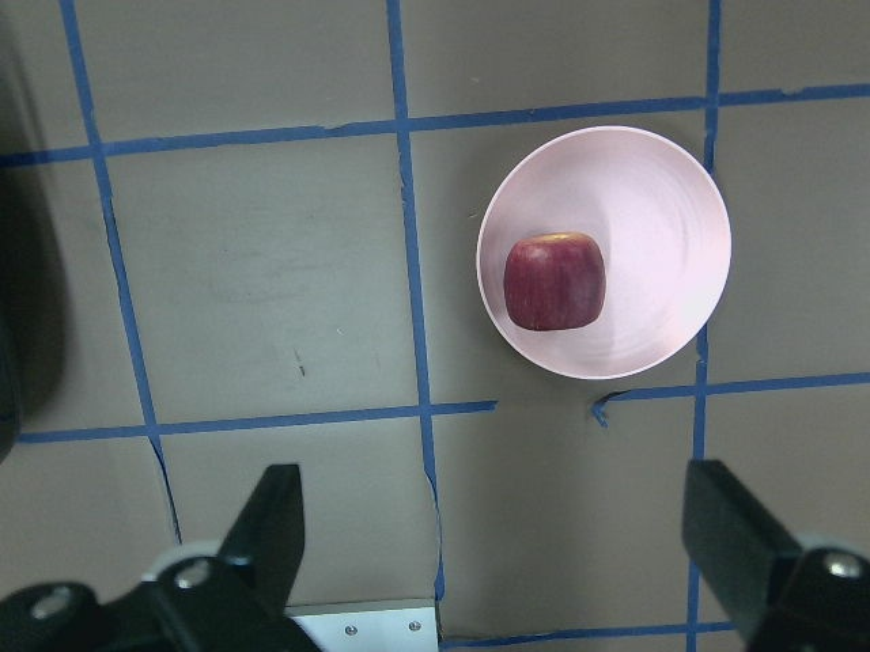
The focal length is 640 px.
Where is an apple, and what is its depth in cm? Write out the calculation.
Pixel: (553, 270)
Opposite edges: (505, 286), (603, 276)
Apparent span = √((603 − 505)² + (286 − 276)²) = 99 px
Physical span ≈ 7.1 cm
Depth = focal length × physical span ÷ apparent span = 640 × 7.1 ÷ 99 = 45.9 cm
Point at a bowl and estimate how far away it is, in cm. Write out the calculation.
Pixel: (623, 186)
Opposite edges: (477, 252), (729, 252)
Apparent span = 729 − 477 = 252 px
Physical span ≈ 19.5 cm
Depth = focal length × physical span ÷ apparent span = 640 × 19.5 ÷ 252 = 49.5 cm
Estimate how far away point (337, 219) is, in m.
0.507
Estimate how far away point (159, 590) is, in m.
0.095
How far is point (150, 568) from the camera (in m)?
0.587
